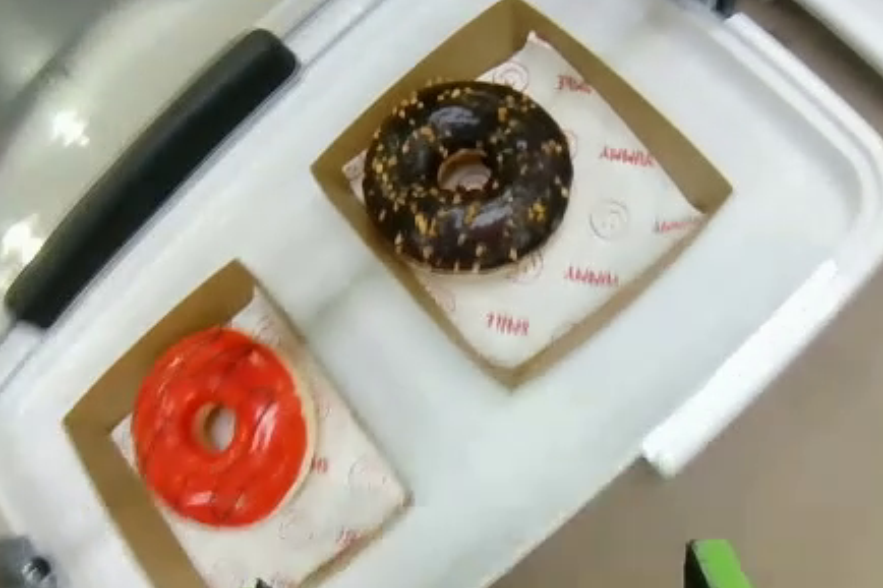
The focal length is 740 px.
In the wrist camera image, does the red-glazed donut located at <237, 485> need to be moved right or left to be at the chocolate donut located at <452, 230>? right
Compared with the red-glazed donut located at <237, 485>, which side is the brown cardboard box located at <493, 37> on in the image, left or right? right
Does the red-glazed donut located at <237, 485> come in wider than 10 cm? No.
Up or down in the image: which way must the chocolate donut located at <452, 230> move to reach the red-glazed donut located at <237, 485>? down
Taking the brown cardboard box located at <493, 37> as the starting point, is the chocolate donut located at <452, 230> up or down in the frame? down
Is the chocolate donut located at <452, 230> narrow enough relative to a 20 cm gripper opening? Yes.
